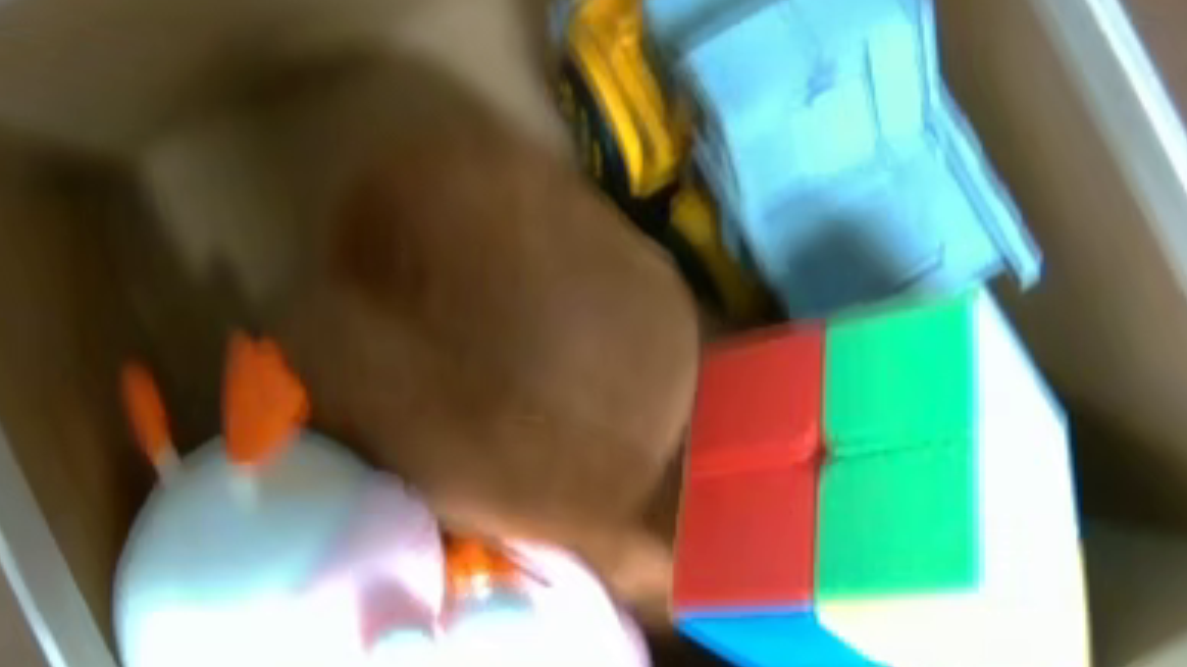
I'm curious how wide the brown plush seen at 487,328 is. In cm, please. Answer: 7.3
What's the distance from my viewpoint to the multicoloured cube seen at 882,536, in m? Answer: 0.143
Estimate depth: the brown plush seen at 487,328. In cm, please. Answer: 17.2
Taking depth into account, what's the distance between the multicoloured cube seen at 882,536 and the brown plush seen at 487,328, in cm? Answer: 7.3
